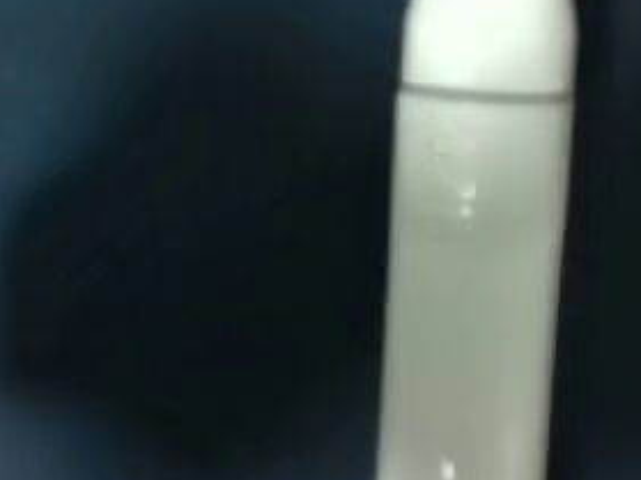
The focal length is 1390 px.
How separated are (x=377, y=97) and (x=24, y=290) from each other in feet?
0.160

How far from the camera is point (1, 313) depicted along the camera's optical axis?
0.171 m

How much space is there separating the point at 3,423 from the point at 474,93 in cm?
7.2

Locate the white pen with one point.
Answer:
(492, 191)

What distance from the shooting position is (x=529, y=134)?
0.148 m

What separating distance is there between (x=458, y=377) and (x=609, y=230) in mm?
25

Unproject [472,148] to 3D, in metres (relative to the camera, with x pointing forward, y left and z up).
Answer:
(0.149, -0.016, 0.010)

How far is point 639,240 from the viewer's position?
16.2 cm

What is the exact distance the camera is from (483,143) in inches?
5.84

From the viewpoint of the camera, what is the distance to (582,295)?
0.537ft

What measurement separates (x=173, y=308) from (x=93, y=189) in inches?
0.67

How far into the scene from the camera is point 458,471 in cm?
15.8

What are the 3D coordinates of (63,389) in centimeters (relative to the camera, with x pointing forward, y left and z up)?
(17.2, 3.1, -1.8)

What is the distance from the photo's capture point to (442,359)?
15.5cm

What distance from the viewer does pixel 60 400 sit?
172 mm
